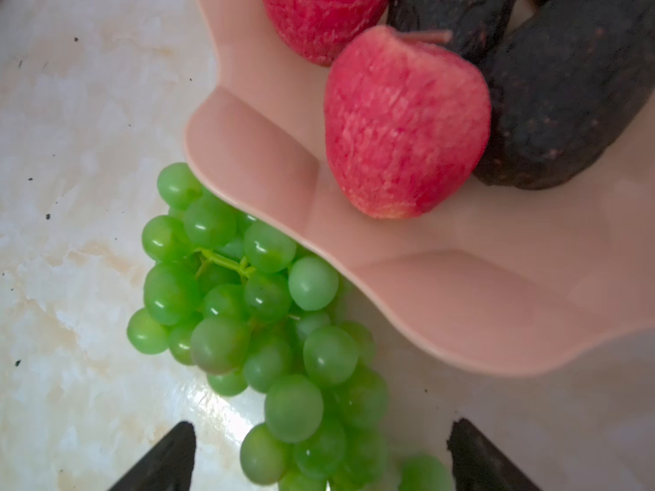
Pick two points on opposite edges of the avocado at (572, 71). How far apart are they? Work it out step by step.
Real size ≈ 4.6 cm
Edge pixels: (517, 28), (632, 119)
Apparent size = √((632 − 517)² + (119 − 28)²) = 147 px
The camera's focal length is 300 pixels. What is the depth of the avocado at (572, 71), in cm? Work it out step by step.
Depth = focal length × real size ÷ apparent size = 300 × 4.6 ÷ 147 = 9.4 cm
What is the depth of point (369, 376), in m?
0.100
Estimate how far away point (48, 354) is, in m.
0.178
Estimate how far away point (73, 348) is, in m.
0.175
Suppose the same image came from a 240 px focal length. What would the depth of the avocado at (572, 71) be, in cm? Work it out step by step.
Depth = focal length × real size ÷ apparent size = 240 × 4.6 ÷ 147 = 7.5 cm
